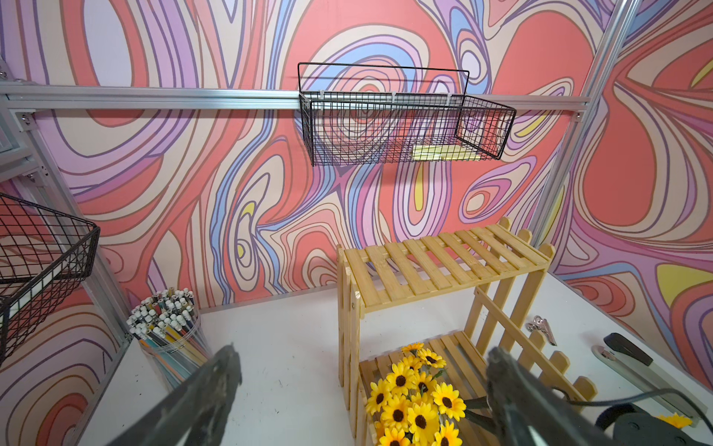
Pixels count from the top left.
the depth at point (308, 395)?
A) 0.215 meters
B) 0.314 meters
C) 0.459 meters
C
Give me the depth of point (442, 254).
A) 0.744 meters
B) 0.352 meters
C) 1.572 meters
B
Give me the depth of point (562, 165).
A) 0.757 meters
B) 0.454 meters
A
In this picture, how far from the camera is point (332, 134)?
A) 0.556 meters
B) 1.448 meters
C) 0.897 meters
A
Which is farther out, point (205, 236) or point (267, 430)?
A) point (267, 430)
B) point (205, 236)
B
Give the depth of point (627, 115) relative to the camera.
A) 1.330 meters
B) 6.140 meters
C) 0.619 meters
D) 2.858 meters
C
